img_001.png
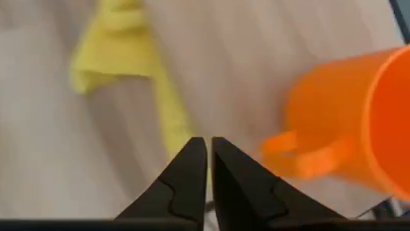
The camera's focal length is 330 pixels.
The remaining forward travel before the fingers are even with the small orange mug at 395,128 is 0.087 meters.
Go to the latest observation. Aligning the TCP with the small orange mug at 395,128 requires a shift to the right.
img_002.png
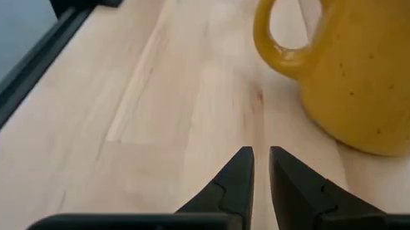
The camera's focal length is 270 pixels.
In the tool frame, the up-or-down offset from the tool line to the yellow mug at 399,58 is 0.036 meters up.
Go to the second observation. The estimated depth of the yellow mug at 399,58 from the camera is 0.118 meters.
